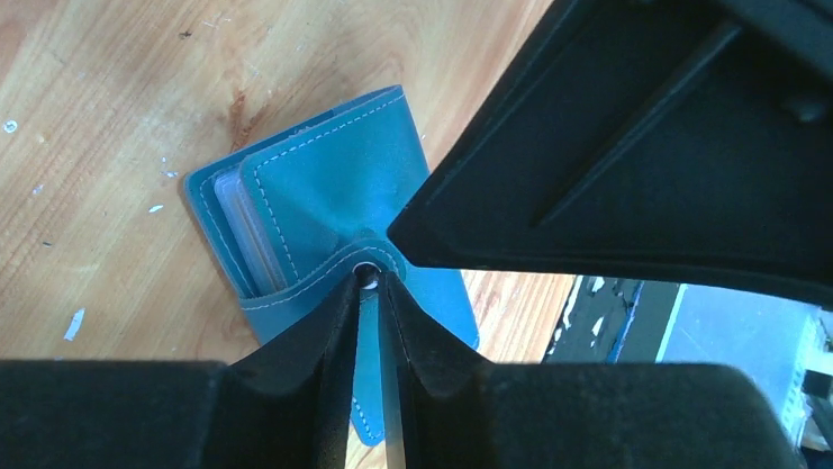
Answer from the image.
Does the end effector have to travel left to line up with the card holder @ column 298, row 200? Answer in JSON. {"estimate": true}
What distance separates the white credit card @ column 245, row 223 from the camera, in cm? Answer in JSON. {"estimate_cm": 13.8}
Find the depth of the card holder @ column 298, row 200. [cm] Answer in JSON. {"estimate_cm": 13.8}
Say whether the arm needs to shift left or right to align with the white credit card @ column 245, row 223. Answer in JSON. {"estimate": "left"}
